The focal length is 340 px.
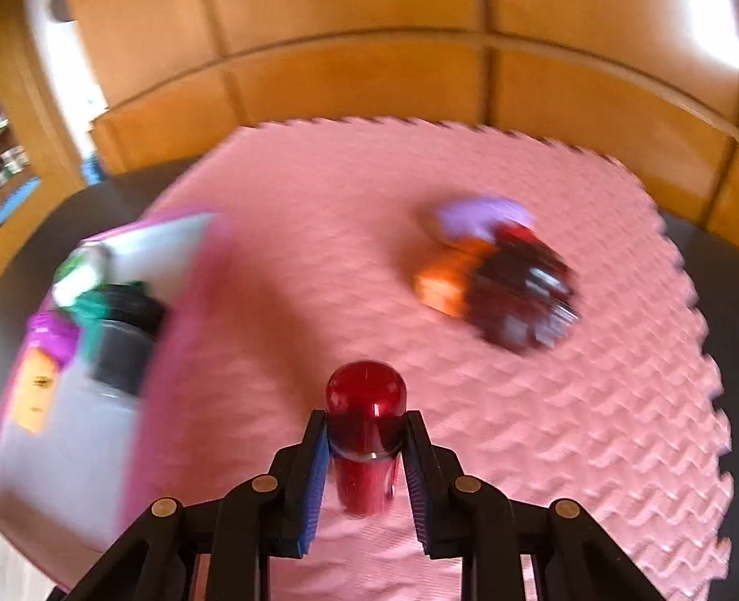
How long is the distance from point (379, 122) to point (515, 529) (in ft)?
1.511

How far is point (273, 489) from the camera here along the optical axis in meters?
0.072

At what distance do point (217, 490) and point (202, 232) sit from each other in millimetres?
218

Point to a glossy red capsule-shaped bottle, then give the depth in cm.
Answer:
[366,414], 10.7 cm

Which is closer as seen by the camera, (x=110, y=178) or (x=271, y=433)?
(x=271, y=433)

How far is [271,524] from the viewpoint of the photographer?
2.50 inches

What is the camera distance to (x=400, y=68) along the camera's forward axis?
363 millimetres

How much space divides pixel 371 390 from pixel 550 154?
14.97 inches

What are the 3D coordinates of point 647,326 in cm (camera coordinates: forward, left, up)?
(18.0, -19.9, -1.3)

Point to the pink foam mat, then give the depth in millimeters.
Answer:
(317,277), 231 millimeters

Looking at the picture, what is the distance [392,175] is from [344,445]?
270 millimetres

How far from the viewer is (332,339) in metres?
0.197

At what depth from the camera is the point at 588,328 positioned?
0.606 ft

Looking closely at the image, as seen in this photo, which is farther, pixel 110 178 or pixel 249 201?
pixel 110 178

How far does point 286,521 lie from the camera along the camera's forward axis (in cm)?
6.4

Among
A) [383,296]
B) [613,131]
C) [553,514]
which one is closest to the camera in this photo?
[553,514]

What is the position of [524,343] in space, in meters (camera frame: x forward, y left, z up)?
(0.154, -0.077, -0.020)

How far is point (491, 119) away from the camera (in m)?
0.382

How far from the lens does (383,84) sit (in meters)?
0.387

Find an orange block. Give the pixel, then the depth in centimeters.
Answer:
[446, 280], 18.5 centimeters
